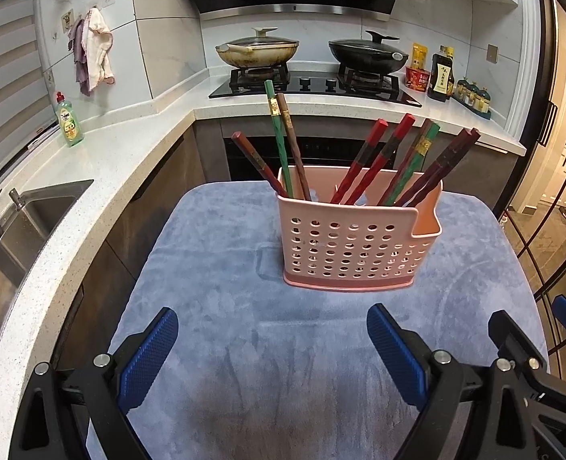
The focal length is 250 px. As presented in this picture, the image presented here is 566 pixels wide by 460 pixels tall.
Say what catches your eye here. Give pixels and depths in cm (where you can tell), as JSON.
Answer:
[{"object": "blue-grey cloth", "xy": [270, 361], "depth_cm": 25.5}, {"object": "gas hob", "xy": [310, 84], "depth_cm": 75.3}, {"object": "pink perforated utensil holder", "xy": [354, 244], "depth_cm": 25.1}, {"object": "green dish-soap bottle", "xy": [69, 120]}]

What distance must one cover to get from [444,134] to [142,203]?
94.5cm

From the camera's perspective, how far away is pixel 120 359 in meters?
0.064

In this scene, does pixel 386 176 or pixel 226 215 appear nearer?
pixel 386 176

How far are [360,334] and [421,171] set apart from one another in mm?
766

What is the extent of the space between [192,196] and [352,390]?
0.439m

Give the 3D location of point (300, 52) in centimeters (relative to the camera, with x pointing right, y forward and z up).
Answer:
(9.8, 100.1, 88.3)

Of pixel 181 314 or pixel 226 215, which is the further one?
pixel 226 215

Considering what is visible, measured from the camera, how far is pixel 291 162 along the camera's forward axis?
2.745 ft

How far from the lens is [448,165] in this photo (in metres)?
0.161

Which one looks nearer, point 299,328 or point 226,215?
point 299,328

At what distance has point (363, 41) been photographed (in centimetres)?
70.5

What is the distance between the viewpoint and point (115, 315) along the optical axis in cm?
39.1

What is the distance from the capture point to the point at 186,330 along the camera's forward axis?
28.1cm

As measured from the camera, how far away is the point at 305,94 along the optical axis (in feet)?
2.397

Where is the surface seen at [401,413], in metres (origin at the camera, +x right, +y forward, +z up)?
(0.137, 0.196, -0.203)

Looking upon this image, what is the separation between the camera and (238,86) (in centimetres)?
81.3

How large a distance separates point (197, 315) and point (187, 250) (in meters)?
0.118
